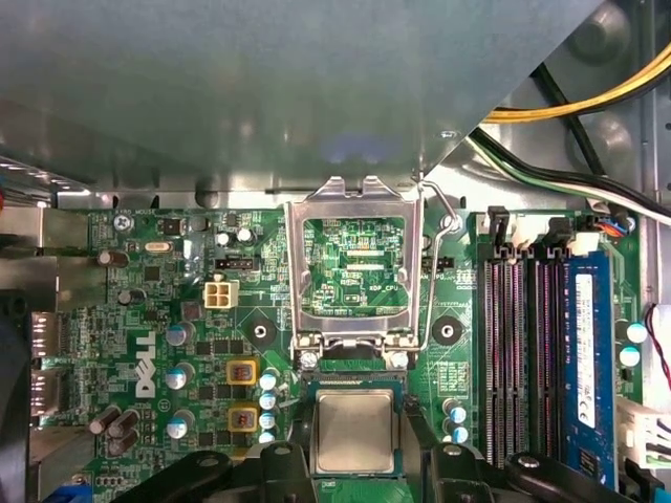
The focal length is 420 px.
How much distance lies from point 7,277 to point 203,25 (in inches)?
5.07

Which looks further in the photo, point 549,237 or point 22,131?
point 549,237

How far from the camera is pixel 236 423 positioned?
0.159m

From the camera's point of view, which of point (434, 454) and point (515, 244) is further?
point (515, 244)

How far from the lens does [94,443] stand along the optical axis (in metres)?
0.163

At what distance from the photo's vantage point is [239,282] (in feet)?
0.554

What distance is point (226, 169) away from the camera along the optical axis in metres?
0.137

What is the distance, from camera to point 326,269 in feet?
0.553

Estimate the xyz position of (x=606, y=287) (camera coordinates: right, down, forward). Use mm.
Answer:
(91, 10, 138)

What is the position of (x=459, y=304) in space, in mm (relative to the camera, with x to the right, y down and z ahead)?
(50, 19, 169)

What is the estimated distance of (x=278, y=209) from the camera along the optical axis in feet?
0.557

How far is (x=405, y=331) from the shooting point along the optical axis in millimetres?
162

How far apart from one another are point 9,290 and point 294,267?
83 mm

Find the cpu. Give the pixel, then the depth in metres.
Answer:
(355, 431), 0.157 metres

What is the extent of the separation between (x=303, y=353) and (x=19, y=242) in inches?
4.21

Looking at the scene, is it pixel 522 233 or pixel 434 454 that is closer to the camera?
pixel 434 454

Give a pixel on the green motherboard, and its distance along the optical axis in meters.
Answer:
[168,274], 0.168 meters

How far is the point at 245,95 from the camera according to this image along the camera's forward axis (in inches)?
3.11

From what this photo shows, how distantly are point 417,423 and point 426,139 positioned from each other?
0.091 m
